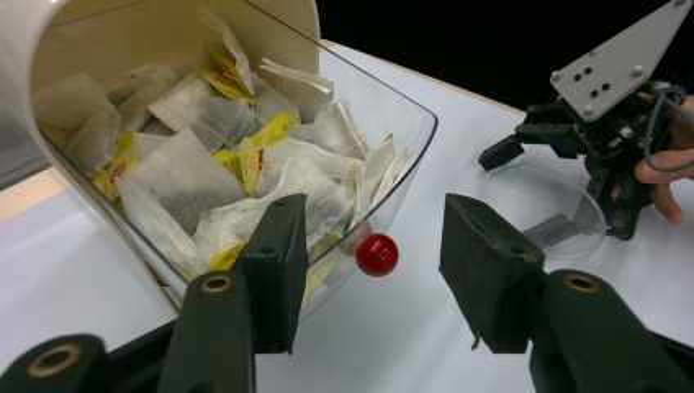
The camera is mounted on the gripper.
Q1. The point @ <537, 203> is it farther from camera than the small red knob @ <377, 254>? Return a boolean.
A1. true

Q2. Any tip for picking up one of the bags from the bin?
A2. Pinch gently, avoid tearing it

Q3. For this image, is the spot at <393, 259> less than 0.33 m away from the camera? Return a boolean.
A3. true

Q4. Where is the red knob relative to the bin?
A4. The red knob is on the clear front of the bin.

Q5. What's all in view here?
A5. A bin of tea bags with yellow tags, a red knob, a clear round dish, a second gripper, part of a hand and a white table surface.

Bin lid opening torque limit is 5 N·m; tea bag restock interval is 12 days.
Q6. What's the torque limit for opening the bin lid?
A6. 5 N·m

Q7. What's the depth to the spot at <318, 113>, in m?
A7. 0.188 m

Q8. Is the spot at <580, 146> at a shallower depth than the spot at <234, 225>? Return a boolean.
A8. false

